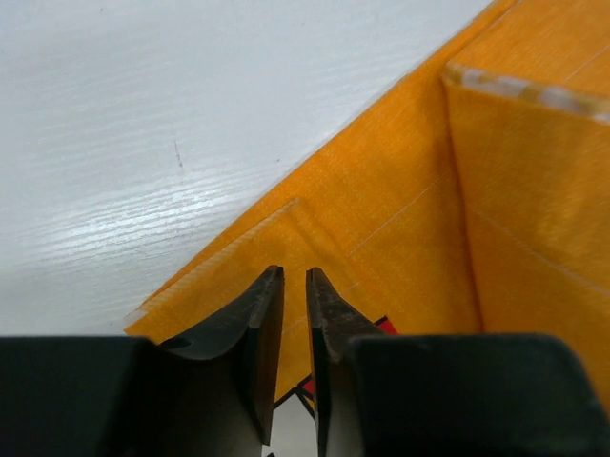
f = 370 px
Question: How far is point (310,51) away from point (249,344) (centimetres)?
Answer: ~14.1 cm

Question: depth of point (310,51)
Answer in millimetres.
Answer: ~170 mm

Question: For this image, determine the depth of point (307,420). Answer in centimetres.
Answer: ~17.5 cm

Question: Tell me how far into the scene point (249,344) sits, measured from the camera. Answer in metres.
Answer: ~0.078 m

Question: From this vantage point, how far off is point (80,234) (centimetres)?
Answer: ~16.3 cm

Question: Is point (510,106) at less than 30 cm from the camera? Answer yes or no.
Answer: Yes

